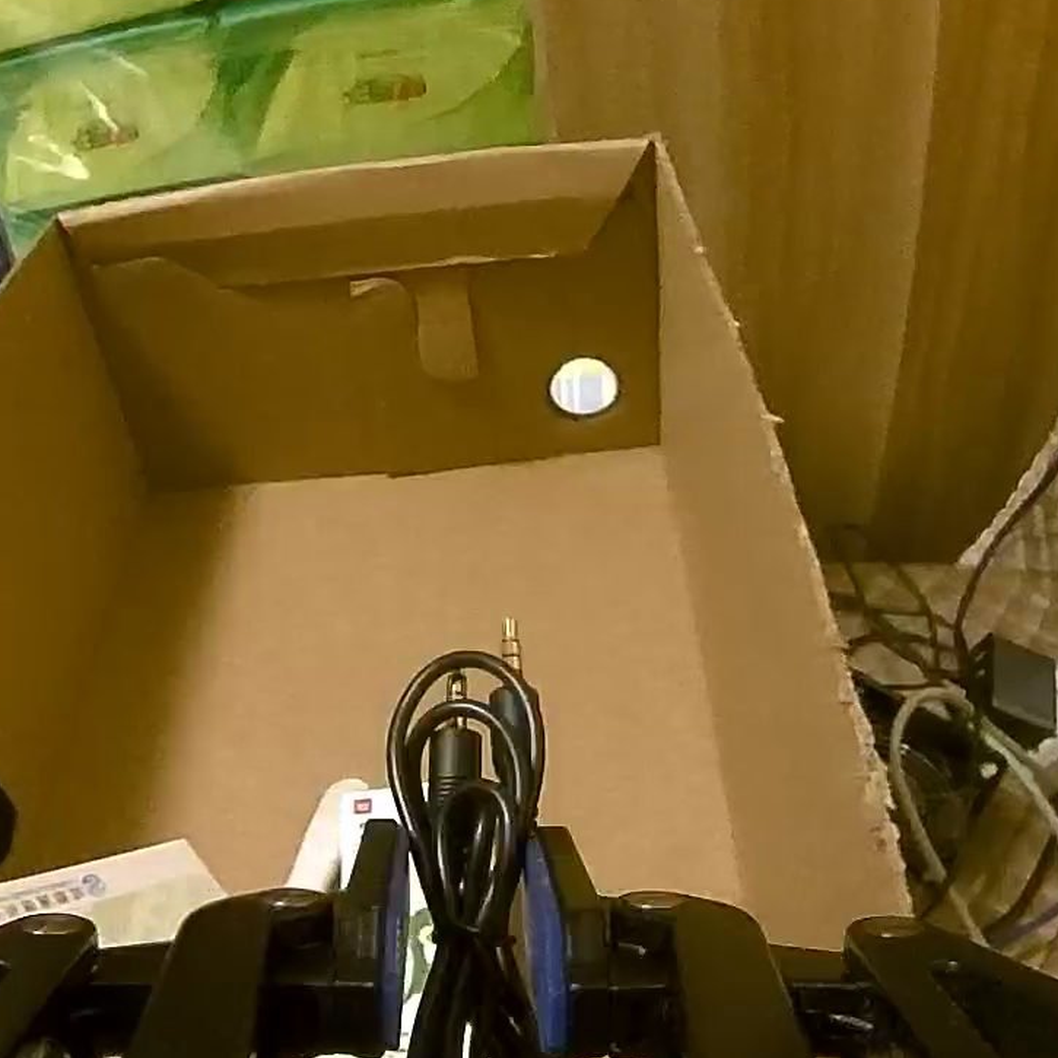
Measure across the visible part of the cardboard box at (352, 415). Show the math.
True span ≈ 20.4 cm
Endpoints: (320, 796), (374, 166)
Apparent span = √((374 − 320)² + (796 − 166)²) = 632 px
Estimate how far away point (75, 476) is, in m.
0.366
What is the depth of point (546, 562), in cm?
38.9
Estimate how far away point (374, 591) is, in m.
0.387
